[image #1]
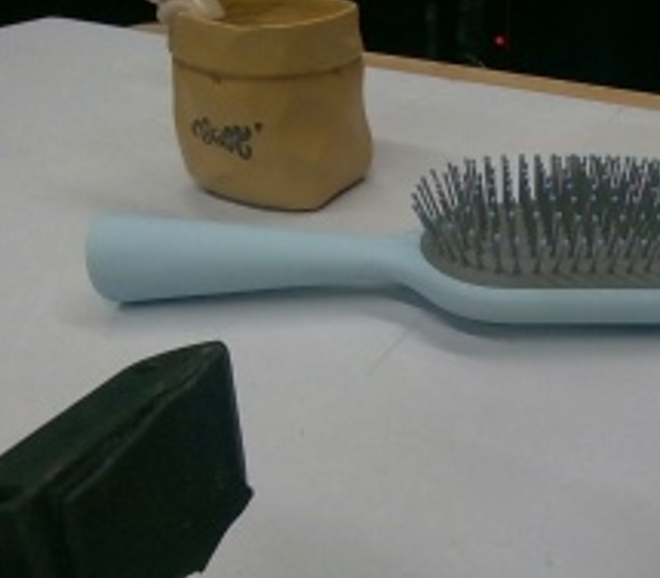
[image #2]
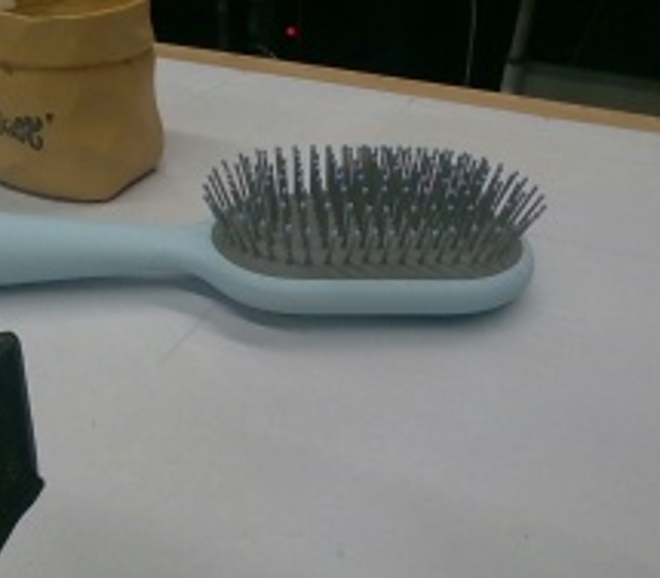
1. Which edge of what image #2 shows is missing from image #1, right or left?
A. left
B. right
B. right
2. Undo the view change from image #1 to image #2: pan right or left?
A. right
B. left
B. left
